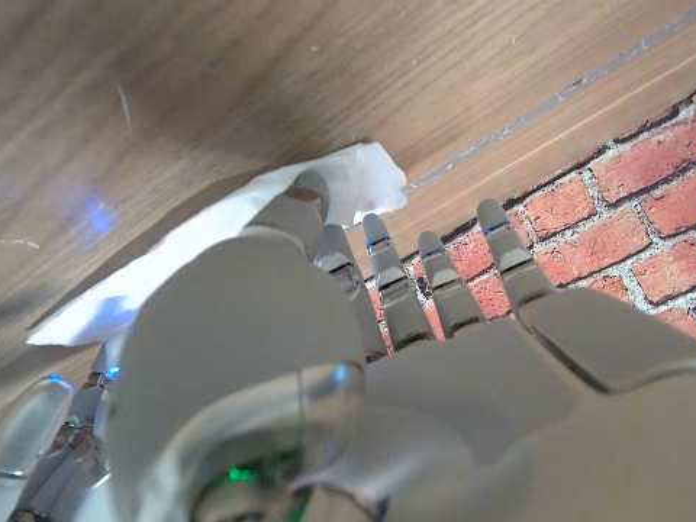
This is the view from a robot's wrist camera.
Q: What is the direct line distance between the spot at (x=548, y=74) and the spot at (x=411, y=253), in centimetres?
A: 32.8 cm
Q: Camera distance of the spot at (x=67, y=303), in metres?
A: 0.177 m
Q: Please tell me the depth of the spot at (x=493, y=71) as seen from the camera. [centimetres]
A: 15.3 cm
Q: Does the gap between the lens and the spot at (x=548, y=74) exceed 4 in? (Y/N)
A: Y
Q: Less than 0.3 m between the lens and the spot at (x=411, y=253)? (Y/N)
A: N
